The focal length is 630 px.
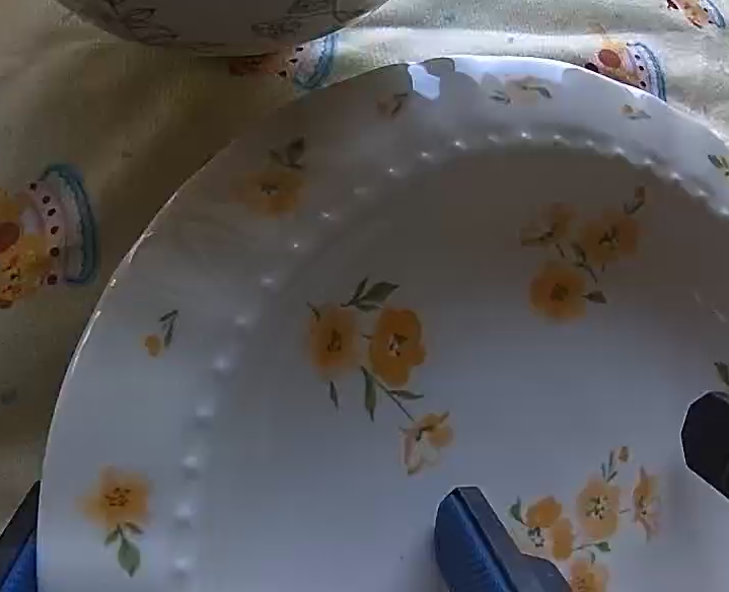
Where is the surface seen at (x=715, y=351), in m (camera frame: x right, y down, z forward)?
(0.092, 0.013, 0.144)

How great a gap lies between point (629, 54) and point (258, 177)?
15.3cm

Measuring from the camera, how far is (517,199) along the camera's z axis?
0.14 meters

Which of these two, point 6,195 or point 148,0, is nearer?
point 148,0

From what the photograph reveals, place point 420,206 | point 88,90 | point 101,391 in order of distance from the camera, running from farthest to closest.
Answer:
point 88,90
point 420,206
point 101,391

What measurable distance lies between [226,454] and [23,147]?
0.326ft

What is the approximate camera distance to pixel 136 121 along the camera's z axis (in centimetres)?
14.7

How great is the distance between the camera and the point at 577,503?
130 millimetres

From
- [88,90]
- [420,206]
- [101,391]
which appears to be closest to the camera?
[101,391]

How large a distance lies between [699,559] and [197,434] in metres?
0.12

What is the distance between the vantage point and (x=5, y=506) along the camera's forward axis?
0.362 ft

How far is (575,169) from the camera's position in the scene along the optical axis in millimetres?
136

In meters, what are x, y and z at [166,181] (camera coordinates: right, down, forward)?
(-0.046, -0.028, 0.142)

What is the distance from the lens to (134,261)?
0.345 ft

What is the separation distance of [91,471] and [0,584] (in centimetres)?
2.4

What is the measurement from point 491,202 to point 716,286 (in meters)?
0.07

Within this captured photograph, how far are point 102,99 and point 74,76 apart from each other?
1.3 cm

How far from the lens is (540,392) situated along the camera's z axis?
0.448 feet

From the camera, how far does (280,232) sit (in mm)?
113

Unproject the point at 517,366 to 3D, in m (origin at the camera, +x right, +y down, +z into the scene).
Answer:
(0.035, 0.015, 0.137)

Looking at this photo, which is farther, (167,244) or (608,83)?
(608,83)

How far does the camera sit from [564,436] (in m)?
0.14

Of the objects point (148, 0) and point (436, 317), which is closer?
point (148, 0)
